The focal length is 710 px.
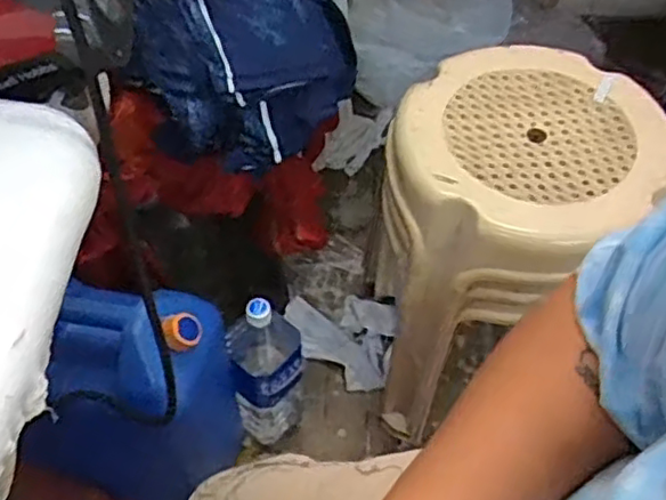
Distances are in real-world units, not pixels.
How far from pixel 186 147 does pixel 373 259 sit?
0.427 metres

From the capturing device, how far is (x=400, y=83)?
1511 millimetres

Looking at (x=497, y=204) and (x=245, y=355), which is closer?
(x=497, y=204)

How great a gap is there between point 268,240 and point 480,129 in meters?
0.394

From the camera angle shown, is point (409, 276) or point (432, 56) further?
point (432, 56)

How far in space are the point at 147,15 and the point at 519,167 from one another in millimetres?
424

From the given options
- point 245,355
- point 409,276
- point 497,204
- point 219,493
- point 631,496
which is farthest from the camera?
point 245,355

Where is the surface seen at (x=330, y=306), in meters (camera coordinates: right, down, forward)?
(-0.005, 0.100, 1.262)

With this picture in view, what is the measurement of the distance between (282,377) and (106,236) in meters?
0.330

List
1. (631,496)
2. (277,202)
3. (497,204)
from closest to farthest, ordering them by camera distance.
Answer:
(631,496) → (497,204) → (277,202)

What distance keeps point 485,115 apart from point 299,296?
22.32 inches

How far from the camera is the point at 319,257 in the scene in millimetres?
1316

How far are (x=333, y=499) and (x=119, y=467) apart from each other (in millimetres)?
455

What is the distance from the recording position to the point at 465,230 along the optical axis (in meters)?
0.748

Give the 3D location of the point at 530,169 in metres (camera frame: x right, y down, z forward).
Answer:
(0.216, -0.088, 0.773)

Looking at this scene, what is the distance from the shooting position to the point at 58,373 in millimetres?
800

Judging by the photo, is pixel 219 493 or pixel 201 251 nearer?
pixel 219 493

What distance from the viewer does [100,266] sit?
41.56 inches

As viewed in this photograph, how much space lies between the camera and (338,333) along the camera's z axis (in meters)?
1.225

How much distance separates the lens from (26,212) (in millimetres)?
437

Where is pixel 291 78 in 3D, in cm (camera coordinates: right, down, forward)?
(-4.7, -19.6, 80.9)

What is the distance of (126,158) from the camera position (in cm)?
89.8

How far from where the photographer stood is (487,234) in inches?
29.01
